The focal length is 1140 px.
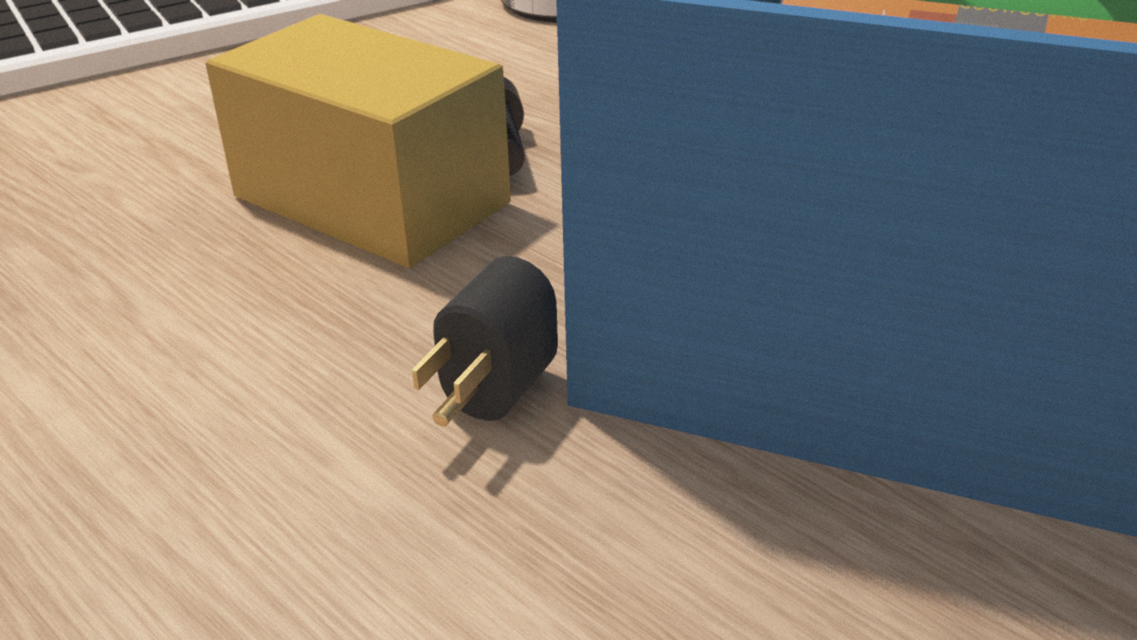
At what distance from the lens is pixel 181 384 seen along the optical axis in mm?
335

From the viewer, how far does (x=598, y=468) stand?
11.90 inches

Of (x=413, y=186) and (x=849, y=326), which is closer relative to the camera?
(x=849, y=326)

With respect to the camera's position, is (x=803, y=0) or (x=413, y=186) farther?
(x=413, y=186)

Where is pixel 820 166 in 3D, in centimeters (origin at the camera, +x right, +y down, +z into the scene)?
(5.6, -3.4, 25.5)

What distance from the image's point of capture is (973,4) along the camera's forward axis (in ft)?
1.340

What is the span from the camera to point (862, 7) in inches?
12.71

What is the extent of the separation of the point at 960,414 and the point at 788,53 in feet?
0.325

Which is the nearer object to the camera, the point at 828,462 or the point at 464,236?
the point at 828,462

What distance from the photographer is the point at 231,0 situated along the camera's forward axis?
0.552m

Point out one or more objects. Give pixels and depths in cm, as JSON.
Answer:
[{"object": "charger", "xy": [492, 341], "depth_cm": 29.8}]

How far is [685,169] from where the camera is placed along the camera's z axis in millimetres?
268

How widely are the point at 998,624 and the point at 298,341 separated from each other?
212 mm

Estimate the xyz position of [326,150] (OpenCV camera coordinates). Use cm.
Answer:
(-8.0, -5.6, 37.8)

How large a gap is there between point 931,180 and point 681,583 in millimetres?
108

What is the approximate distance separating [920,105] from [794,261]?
0.049 m

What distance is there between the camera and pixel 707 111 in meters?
0.257

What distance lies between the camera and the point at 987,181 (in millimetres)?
242
